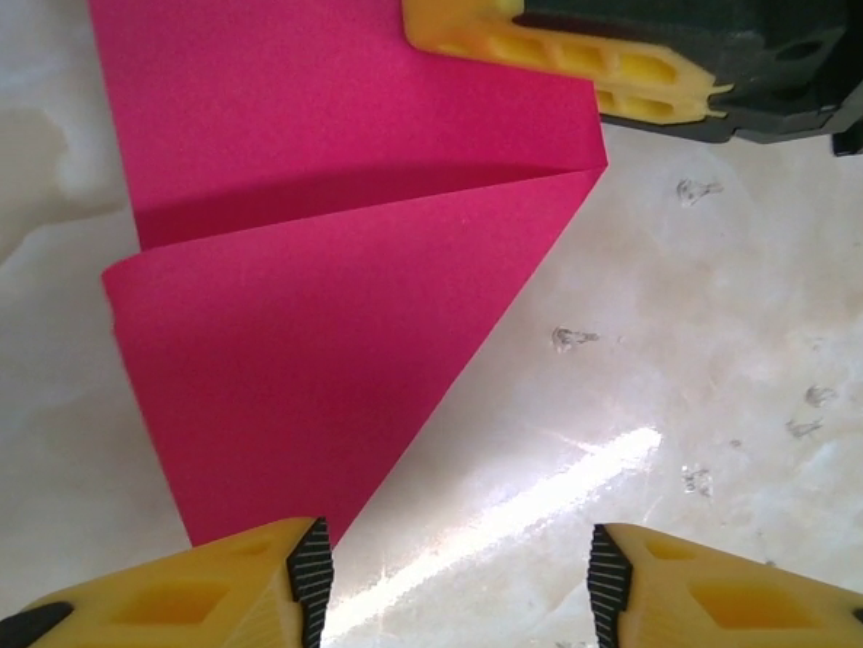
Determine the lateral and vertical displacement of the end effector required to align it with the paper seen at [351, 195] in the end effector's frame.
23 millimeters left, 46 millimeters up.
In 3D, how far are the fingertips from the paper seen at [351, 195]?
73 millimeters.
